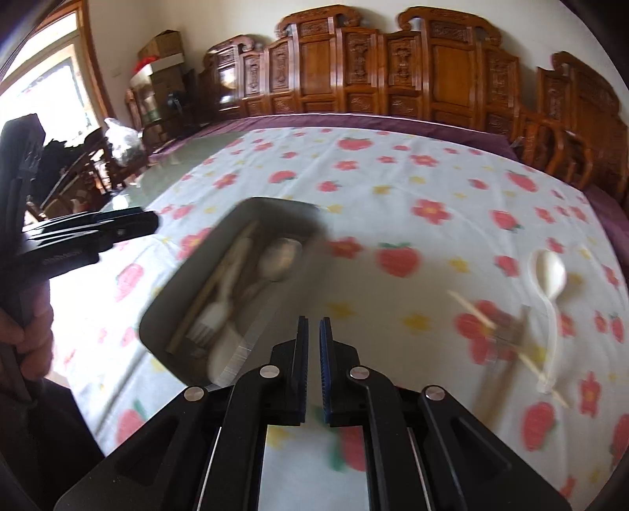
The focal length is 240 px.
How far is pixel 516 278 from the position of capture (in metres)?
0.209

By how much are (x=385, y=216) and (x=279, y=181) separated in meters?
0.205

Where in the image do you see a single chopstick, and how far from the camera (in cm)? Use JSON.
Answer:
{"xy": [473, 311], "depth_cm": 19.8}

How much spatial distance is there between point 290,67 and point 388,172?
3.961 ft

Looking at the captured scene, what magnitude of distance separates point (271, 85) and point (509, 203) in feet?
4.704

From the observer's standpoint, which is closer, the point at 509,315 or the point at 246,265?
the point at 509,315

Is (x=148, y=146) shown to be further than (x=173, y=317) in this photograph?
Yes

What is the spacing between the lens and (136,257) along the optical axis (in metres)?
0.339

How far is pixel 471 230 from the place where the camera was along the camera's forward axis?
0.879ft

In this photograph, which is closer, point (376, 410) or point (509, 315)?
point (376, 410)

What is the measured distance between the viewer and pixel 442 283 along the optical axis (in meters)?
0.226

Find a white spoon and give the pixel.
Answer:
[548, 275]

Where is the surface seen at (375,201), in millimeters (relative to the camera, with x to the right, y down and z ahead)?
(89, -92, 331)

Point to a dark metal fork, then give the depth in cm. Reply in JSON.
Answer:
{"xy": [506, 335], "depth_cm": 17.2}

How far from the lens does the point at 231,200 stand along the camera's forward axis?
0.394 m

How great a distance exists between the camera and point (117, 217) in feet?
0.441

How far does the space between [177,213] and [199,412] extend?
0.438m

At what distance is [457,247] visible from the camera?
254 millimetres

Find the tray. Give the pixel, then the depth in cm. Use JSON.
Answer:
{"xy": [189, 275], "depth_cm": 23.3}

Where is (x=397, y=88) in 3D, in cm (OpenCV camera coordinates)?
(40.4, -84.9, 88.4)

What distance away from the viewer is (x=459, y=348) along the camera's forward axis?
17.9 cm
